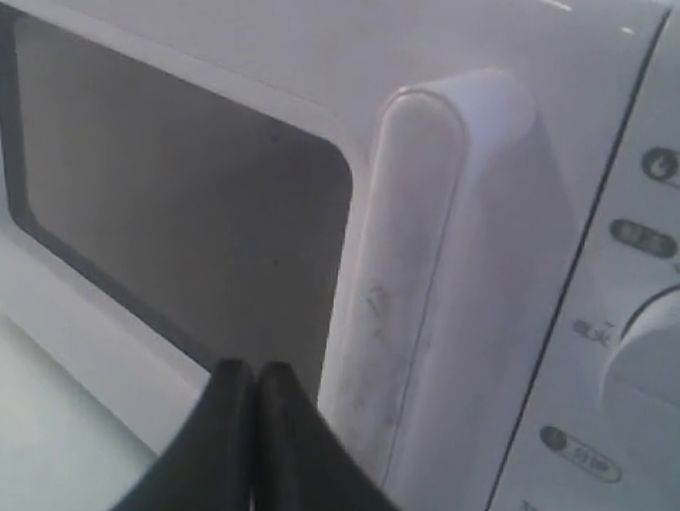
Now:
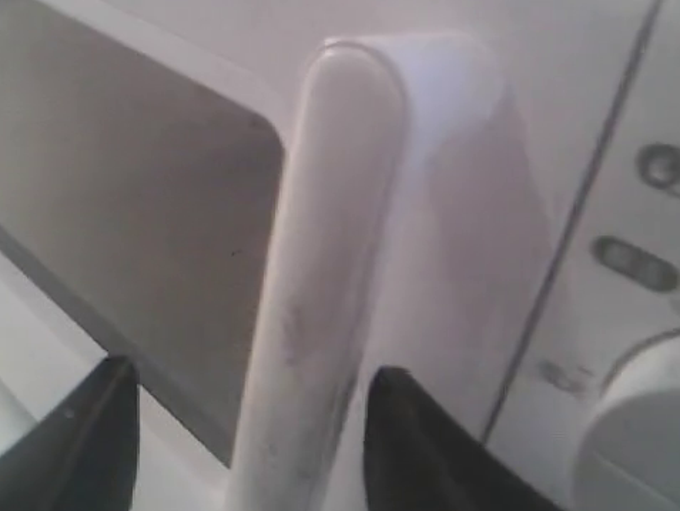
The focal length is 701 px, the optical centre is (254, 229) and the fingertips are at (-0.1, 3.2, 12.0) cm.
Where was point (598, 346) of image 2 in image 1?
[617, 304]
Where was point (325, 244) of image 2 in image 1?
[403, 242]
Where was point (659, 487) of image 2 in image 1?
[668, 400]
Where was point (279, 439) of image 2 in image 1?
[368, 395]
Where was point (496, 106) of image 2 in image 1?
[531, 127]
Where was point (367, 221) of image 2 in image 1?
[437, 225]
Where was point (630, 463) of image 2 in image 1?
[645, 384]
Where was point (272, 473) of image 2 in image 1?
[363, 423]
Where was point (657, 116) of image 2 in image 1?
[658, 128]
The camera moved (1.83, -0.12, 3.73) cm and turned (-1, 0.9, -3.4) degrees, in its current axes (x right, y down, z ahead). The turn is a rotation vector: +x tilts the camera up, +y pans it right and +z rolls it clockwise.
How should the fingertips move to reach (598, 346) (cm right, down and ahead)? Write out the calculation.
In image 1: (617, 304)
Lens distortion: small
Corrected for the turn = (617, 304) rotated by (1, -0.9, 3.4) degrees = (598, 312)
Parallax in y = 312 - 346 = -34 px
Pixels from centre = 312 - 229 = 83 px
Depth = (focal length × move down - pixels from centre × move ahead) / parallax = (701 × (-0.12) - 83 × 3.73) / (-34) = (-84.12 - 309.59) / (-34) = -393.71 / (-34) = 11.6 cm
Right of the camera = (x - centre x) × depth / focal length = (598 - 254) × 11.6 / 701 = 5.7 cm
Down from the camera = (y - centre y) × depth / focal length = (346 - 229) × 11.6 / 701 = 1.9 cm
Offset = (right, down, depth) - fingertips = (5.7, 1.9, 11.6) - (-0.1, 3.2, 12.0) = (5.8, -1.3, -0.4) cm
Would closing now pinch that exact spot? no
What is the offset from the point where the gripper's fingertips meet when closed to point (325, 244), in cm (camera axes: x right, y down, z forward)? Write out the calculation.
In image 1: (403, 242)
Lens distortion: small
Corrected for the turn = (403, 242) rotated by (1, -0.9, 3.4) degrees = (391, 238)
Parallax in x = 391 - 325 = 66 px
Pixels from centre = 391 - 254 = 137 px
Depth = (focal length × move right - pixels from centre × move ahead) / parallax = (701 × 1.83 - 137 × 3.73) / 66 = (1282.83 - 511.01) / 66 = 771.82 / 66 = 11.7 cm
Right of the camera = (x - centre x) × depth / focal length = (325 - 254) × 11.7 / 701 = 1.2 cm
Down from the camera = (y - centre y) × depth / focal length = (244 - 229) × 11.7 / 701 = 0.3 cm
Offset = (right, down, depth) - fingertips = (1.2, 0.3, 11.7) - (-0.1, 3.2, 12.0) = (1.3, -2.9, -0.3) cm
Would closing now pinch that exact spot? no
